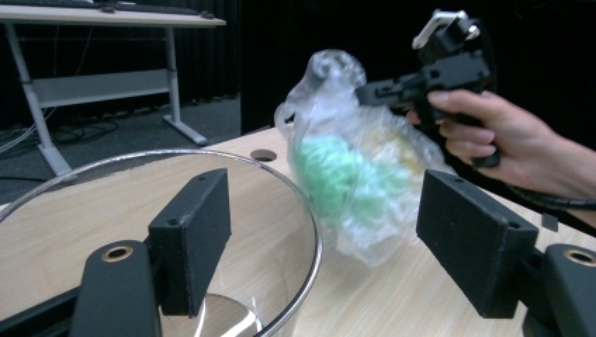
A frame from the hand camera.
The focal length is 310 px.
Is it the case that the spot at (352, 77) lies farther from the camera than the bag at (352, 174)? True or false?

true

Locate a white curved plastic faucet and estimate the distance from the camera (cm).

I can't spot any white curved plastic faucet.

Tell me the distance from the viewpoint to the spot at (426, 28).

About 34.2 cm.

